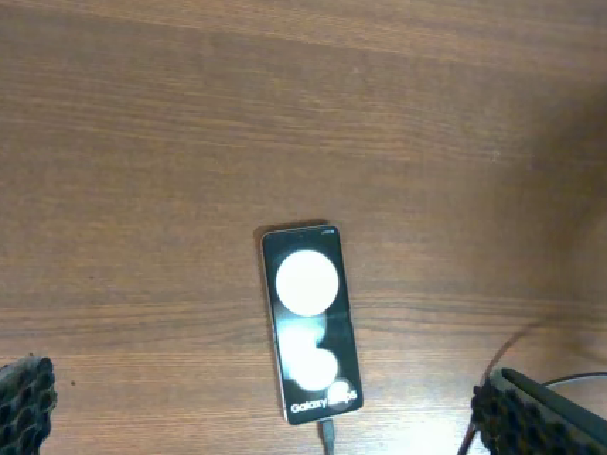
how far is the phone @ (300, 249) off the gripper centerline, left or right (centimetres)? Tell me briefly.
Answer: Roughly 2.2 centimeters right.
If we only count the gripper's forward direction, how far is the phone from the fingertips (centimetres)? Tell me briefly.
Answer: Looks like 28.2 centimeters.
